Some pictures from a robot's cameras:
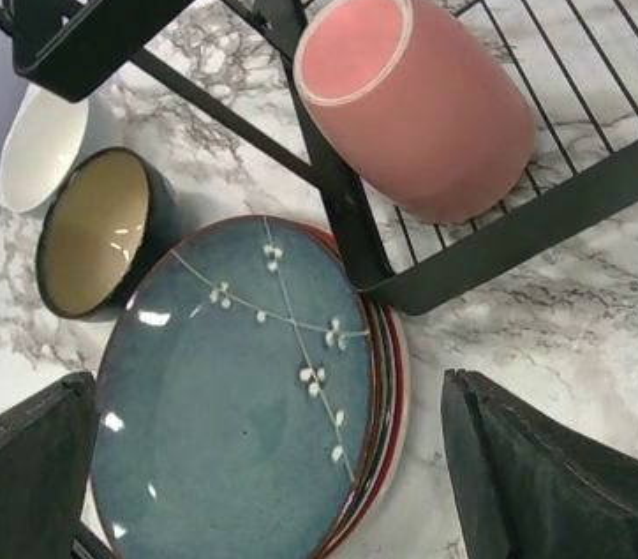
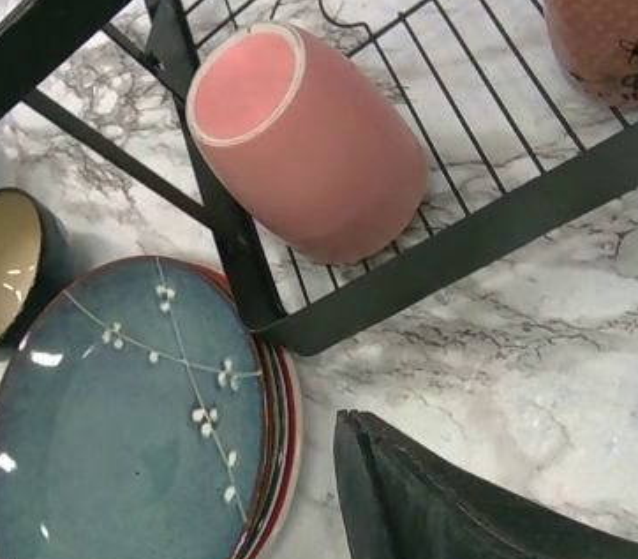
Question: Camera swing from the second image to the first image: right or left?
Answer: left

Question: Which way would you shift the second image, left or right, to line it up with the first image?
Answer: right

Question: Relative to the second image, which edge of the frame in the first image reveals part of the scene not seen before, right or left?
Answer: left

